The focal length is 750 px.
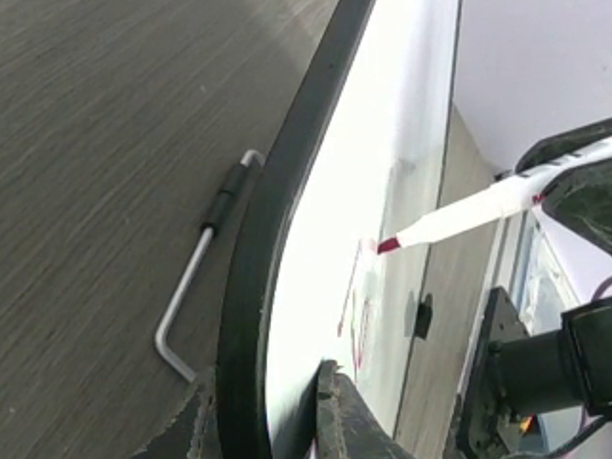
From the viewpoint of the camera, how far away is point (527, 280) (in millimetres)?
770

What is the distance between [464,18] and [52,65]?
0.528m

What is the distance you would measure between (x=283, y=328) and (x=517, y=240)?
2.354 feet

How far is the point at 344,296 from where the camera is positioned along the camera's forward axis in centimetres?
17.0

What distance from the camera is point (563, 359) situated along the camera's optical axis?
56.0cm

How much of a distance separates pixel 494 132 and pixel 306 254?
727 millimetres

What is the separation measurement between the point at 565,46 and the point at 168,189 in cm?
52.5

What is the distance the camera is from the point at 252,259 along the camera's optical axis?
0.109 m

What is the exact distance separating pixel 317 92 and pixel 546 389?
0.496 m

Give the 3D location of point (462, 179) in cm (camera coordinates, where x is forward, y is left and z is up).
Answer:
(71.8, -14.7, 4.6)

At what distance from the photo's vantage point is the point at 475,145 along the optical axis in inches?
31.38

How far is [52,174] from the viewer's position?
1.016 feet

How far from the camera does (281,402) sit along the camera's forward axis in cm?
11.5

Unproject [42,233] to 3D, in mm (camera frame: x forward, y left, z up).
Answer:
(294, 104, -2)

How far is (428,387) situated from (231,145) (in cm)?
22.3

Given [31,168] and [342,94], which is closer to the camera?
[342,94]

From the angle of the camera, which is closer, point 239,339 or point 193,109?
point 239,339

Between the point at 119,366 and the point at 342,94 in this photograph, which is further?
the point at 119,366

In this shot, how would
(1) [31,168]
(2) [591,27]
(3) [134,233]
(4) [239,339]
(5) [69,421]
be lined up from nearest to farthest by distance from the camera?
(4) [239,339]
(5) [69,421]
(1) [31,168]
(3) [134,233]
(2) [591,27]

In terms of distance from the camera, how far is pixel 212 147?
16.01 inches

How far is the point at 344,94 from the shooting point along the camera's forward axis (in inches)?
5.34

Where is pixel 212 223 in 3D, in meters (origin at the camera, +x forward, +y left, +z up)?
(0.378, 0.047, 0.002)

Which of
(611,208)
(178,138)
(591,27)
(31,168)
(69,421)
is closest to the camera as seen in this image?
(611,208)
